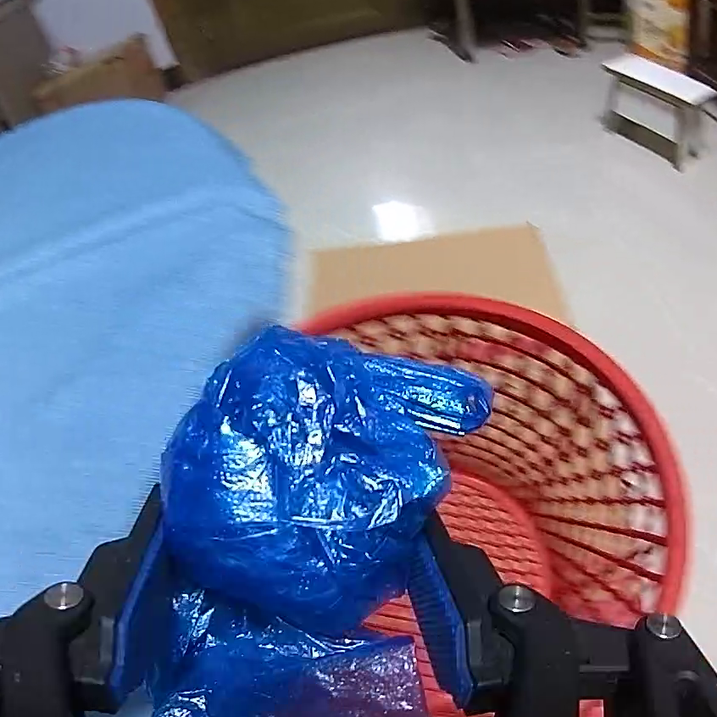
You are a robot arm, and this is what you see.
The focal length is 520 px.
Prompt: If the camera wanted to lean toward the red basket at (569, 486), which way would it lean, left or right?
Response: right

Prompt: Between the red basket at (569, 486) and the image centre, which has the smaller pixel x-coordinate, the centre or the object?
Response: the centre

